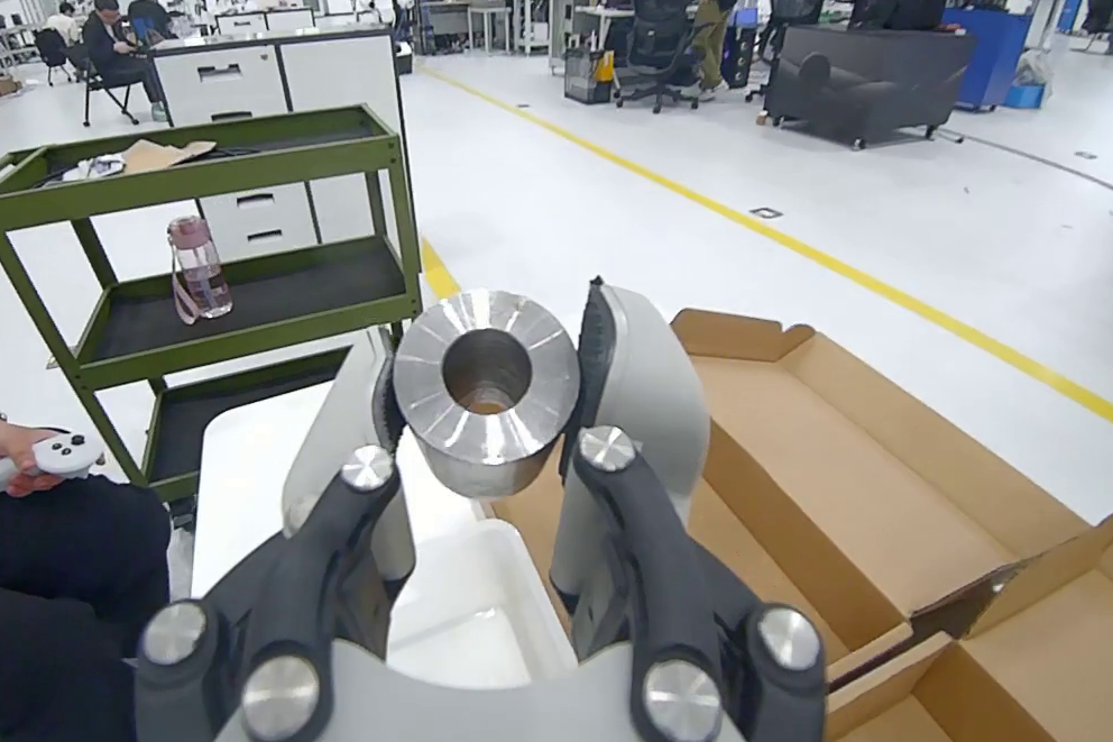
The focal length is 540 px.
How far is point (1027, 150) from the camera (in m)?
2.881
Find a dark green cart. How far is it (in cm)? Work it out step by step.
Pixel: (143, 323)
Opposite edges: (55, 357), (369, 110)
Apparent span = √((369 − 55)² + (357 − 110)²) = 400 px
True span ≈ 73.2 cm
Distance from the camera = focal length × true span / apparent span = 540 × 73.2 / 400 = 98.8 cm
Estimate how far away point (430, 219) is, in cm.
250.4
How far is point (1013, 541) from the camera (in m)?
0.418
